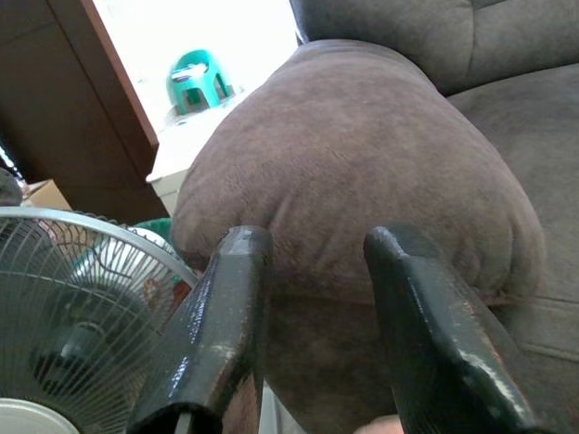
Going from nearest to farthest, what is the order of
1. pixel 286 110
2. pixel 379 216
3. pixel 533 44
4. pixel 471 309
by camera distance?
pixel 471 309
pixel 379 216
pixel 286 110
pixel 533 44

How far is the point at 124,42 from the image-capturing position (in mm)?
1168

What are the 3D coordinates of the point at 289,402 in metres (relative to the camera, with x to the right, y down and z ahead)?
(-0.001, 0.209, 0.420)

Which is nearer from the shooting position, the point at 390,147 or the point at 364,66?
the point at 390,147

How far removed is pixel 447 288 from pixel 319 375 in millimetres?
329

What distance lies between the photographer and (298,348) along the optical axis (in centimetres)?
34.4

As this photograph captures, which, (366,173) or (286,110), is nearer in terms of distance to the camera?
(366,173)

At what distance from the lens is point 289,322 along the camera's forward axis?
0.320m

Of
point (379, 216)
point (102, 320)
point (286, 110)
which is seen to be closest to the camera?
point (379, 216)

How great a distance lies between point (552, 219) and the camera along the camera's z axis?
1.006 feet

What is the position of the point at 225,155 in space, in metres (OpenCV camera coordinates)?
(-0.043, -0.042, 0.254)

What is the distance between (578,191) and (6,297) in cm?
49.9

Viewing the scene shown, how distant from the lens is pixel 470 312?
61mm

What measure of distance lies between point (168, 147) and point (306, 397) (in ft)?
2.691

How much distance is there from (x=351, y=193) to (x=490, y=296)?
116 millimetres

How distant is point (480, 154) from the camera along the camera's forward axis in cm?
24.0

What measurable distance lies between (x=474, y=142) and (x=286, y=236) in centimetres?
14.5

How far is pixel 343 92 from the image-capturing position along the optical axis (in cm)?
29.1

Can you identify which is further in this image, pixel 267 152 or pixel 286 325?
pixel 286 325

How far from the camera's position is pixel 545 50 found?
0.607m

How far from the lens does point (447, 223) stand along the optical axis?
0.216 meters

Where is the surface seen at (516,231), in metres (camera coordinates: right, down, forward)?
(0.137, 0.009, 0.222)

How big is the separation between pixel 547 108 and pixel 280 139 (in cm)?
39.9
